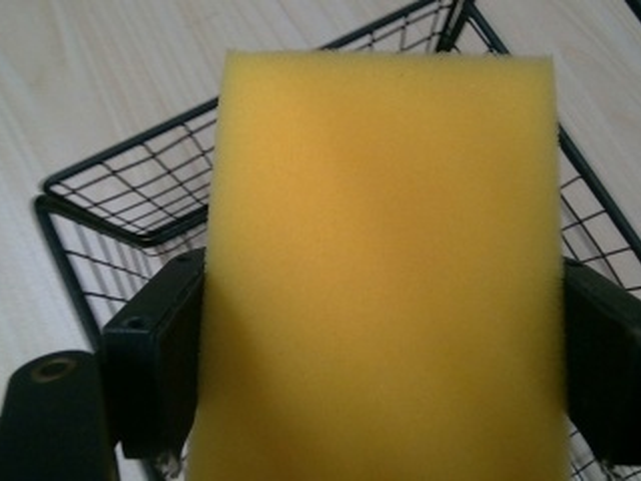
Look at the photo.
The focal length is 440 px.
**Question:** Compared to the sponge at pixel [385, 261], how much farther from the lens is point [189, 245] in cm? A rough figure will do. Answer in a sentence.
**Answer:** The depth offset of point [189, 245] relative to the sponge at pixel [385, 261] is 12 centimetres.

